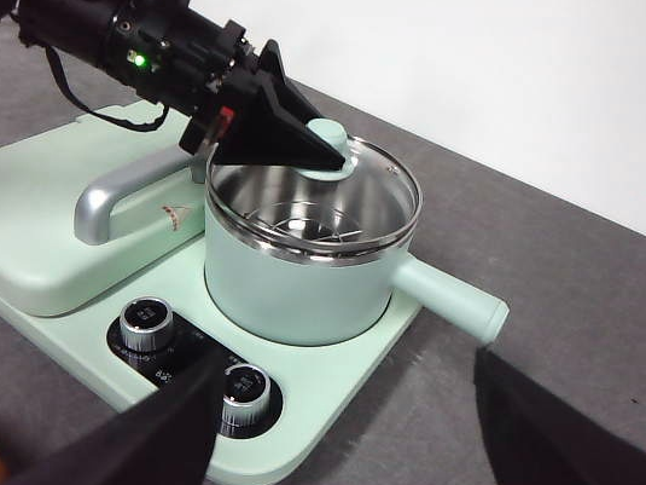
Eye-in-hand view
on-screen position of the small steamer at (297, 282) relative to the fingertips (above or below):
above
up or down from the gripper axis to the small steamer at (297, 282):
down
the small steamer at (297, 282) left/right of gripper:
left
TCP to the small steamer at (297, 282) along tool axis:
21.4cm
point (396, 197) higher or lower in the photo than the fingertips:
higher
